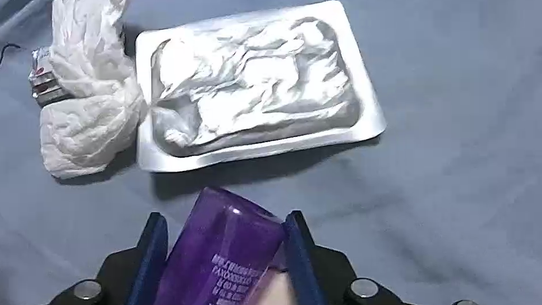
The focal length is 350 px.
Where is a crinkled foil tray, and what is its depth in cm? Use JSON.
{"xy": [260, 87], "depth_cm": 13.6}
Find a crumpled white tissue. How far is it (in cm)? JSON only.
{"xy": [93, 84], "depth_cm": 14.8}
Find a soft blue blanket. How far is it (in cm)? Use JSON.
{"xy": [432, 38], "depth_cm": 14.0}
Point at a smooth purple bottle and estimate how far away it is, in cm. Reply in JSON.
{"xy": [205, 297], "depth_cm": 10.2}
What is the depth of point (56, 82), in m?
0.169
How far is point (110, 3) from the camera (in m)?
0.152
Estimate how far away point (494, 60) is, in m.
0.130
